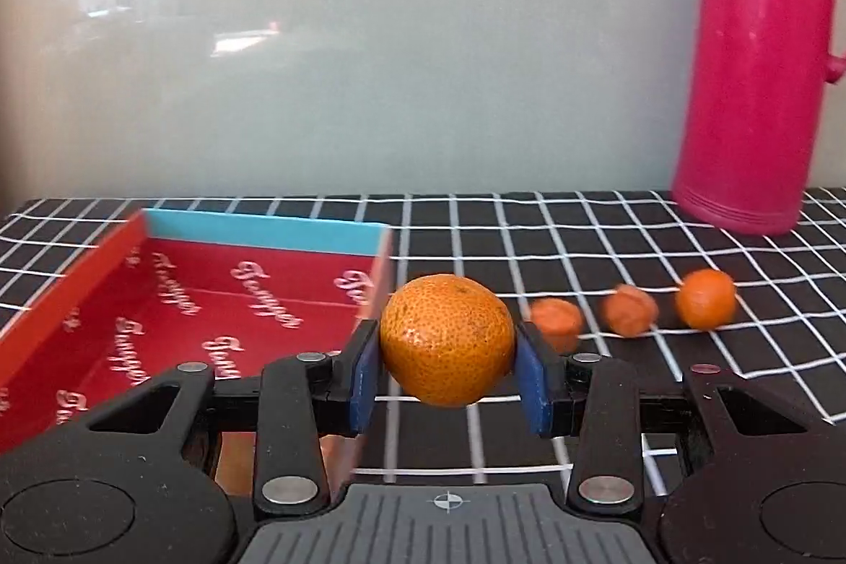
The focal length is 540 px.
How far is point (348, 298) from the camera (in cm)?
32.2
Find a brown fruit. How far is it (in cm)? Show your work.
Position in the image: (631, 310)
Edge pixels: (615, 332), (644, 291)
Size in pixels = √((644 − 615)² + (332 − 291)²) = 50 px
Physical size ≈ 2.9 cm
Depth = focal length × physical size ÷ size in pixels = 540 × 2.9 ÷ 50 = 31.3 cm
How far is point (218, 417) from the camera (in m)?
0.09
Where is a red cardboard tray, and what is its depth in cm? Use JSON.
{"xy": [234, 293], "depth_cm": 32.6}
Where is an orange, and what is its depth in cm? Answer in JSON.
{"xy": [707, 297], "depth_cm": 28.9}
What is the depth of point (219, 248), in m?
0.32
